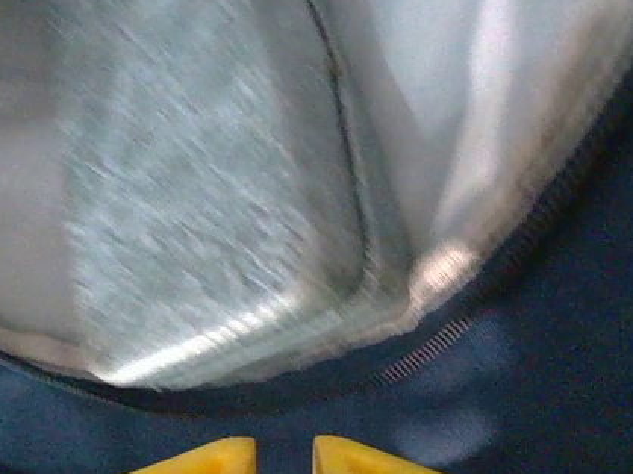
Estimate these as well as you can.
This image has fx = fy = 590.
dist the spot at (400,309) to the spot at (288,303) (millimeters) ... 22
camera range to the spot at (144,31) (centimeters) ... 13.9
